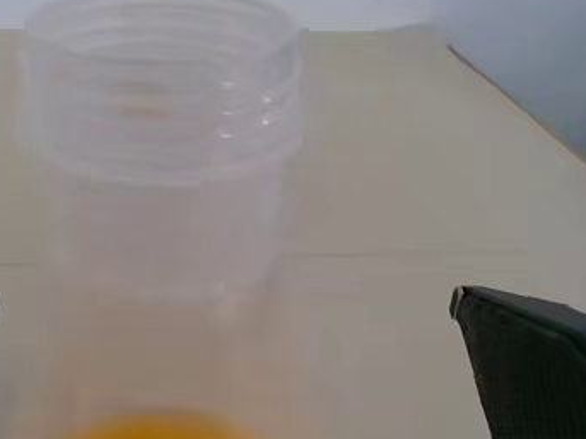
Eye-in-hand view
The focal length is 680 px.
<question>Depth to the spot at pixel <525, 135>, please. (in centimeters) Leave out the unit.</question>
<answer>49.9</answer>
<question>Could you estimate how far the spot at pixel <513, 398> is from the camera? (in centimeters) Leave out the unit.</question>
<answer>8.8</answer>
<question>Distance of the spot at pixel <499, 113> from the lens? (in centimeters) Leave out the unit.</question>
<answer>53.0</answer>
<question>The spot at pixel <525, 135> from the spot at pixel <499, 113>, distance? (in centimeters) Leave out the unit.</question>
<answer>3.8</answer>
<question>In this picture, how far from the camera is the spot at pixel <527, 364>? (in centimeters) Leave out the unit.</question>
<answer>8.5</answer>
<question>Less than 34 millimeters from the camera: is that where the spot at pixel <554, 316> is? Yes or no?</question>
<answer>No</answer>
